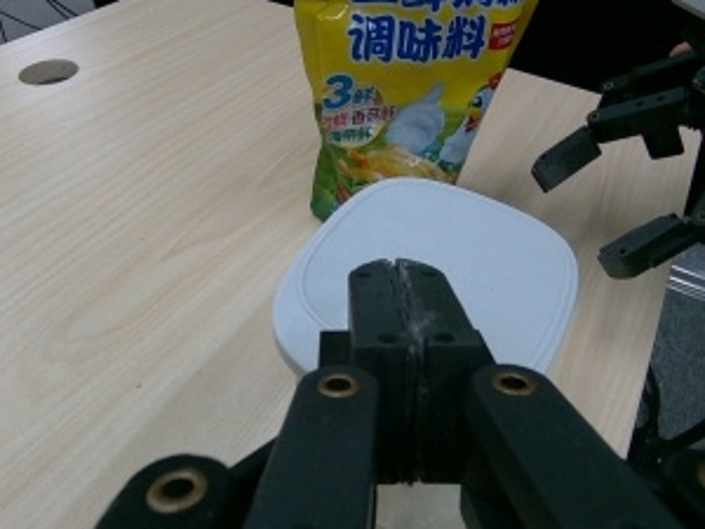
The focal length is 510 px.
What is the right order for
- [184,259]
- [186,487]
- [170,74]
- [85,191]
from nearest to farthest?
[186,487], [184,259], [85,191], [170,74]

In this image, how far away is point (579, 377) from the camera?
0.846ft

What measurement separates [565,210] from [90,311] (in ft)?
1.00

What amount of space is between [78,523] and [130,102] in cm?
33.7

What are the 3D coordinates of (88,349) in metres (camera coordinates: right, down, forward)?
(-0.134, 0.043, 0.256)

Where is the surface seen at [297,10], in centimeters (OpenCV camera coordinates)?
(-2.7, -12.3, 24.7)

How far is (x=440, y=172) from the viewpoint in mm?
293

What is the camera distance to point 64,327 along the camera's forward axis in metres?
0.27

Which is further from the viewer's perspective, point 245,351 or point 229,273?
point 229,273

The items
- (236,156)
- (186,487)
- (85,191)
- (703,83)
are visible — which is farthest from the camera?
(236,156)

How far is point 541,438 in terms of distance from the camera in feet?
0.20

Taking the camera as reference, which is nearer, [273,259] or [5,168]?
[273,259]

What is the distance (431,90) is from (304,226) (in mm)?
115

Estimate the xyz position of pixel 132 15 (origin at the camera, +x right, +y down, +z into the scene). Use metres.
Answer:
(-0.238, -0.270, 0.550)

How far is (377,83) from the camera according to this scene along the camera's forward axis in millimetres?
262

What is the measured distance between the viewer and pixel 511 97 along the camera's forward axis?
45.7 centimetres

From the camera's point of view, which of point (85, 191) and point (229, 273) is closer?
point (229, 273)

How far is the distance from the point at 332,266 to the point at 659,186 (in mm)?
328

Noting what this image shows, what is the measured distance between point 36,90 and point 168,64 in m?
0.11

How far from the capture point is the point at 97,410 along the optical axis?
23.4 centimetres

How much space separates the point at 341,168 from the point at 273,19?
34.9 centimetres

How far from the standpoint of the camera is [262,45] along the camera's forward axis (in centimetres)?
51.2

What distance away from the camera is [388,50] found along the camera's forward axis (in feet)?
0.81
